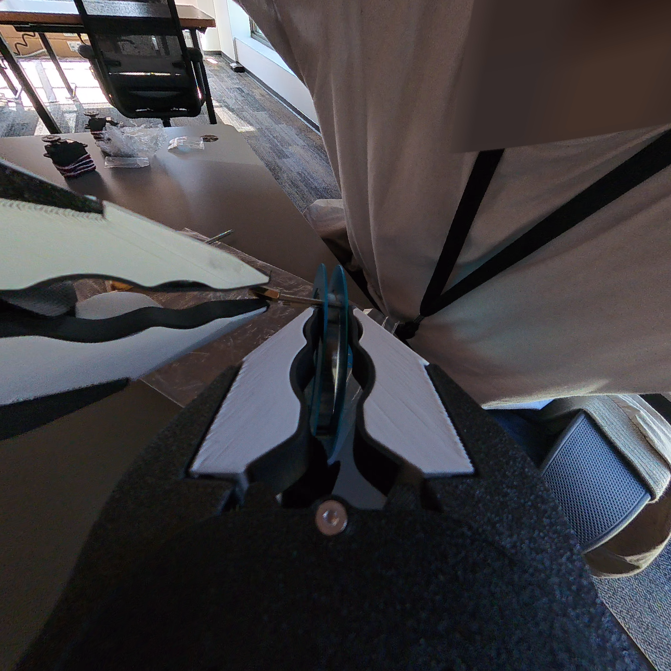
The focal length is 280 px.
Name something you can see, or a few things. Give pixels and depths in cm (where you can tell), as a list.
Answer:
- blue wheel assembly (336,290)
- black mesh chair (145,72)
- grey counter (203,188): 42.8 cm

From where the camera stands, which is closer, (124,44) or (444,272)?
(444,272)

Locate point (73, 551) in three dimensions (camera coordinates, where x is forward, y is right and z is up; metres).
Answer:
(0.161, -0.150, -0.123)

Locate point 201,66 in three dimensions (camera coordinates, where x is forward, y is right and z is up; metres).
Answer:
(1.842, -0.877, 1.760)

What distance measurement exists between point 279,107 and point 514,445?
4046 millimetres

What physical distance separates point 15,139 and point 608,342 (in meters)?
0.840

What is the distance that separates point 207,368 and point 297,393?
18.5cm

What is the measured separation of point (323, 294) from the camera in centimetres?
14.3

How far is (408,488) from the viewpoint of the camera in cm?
6.0

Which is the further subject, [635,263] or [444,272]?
[444,272]

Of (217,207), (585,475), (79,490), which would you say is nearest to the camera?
(79,490)

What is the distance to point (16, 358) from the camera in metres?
0.089

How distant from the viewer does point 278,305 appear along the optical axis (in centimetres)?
29.2

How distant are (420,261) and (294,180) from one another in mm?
2115

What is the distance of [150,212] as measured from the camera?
0.377 meters

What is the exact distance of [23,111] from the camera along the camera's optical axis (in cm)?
246.1

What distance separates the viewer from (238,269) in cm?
12.3

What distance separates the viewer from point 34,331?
90mm
